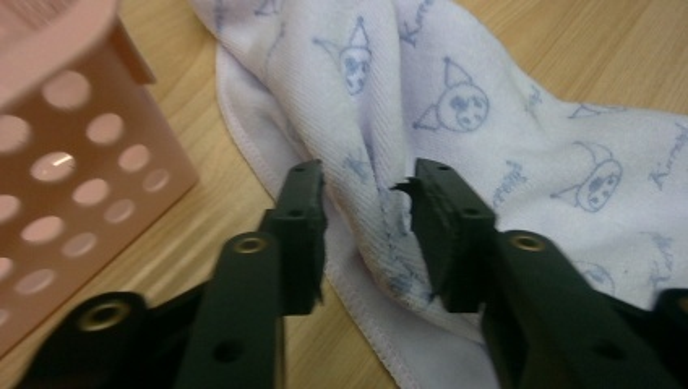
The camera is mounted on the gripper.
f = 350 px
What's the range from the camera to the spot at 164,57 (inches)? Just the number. 6.8
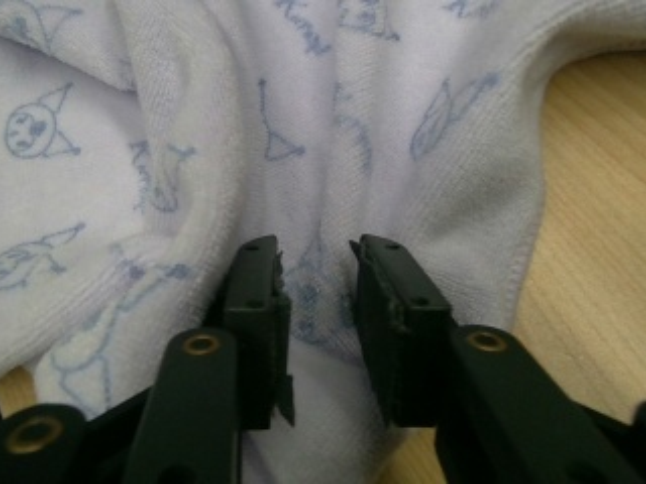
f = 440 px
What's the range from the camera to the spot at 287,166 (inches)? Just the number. 5.1
